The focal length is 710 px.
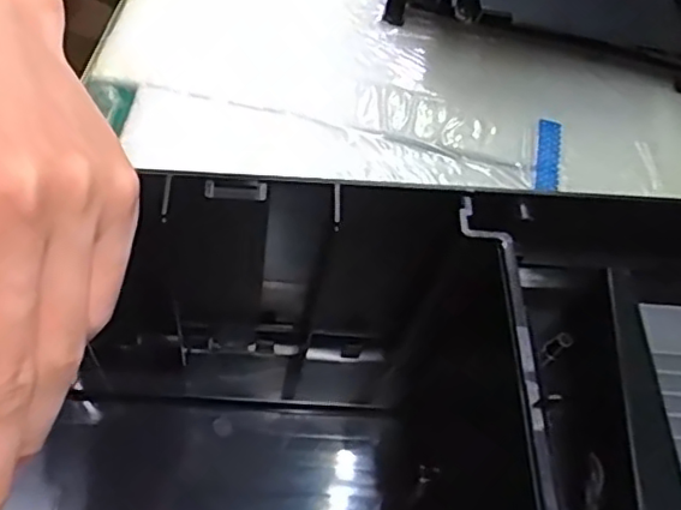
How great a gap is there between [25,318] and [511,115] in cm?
31.4

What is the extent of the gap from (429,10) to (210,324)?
0.804 feet

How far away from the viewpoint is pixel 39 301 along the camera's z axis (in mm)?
162

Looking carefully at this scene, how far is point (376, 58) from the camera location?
1.373 ft

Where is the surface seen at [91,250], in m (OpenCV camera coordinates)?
(-0.063, -0.001, 0.174)

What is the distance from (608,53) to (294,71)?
181mm

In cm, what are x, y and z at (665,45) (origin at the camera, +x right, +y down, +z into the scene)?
(17.9, -11.8, 41.1)

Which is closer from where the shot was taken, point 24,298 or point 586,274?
point 24,298

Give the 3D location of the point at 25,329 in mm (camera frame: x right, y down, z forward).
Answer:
(-74, 18, 161)

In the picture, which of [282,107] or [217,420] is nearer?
[217,420]

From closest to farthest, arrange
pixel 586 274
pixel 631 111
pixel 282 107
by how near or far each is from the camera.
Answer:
pixel 586 274 < pixel 282 107 < pixel 631 111

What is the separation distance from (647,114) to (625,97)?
1.8cm

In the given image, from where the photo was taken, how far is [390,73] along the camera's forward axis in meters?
0.41

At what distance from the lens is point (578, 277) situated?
24.0 centimetres

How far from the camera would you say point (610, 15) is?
1.399 ft

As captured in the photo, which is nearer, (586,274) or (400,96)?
(586,274)

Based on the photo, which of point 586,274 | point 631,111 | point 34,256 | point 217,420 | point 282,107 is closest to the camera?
point 34,256

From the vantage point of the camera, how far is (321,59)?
41.2cm

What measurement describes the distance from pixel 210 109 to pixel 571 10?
228 millimetres

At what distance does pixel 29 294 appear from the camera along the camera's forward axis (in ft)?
0.52

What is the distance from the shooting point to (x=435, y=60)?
42.5cm

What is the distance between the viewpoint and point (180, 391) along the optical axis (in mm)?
299

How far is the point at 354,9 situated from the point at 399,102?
81mm
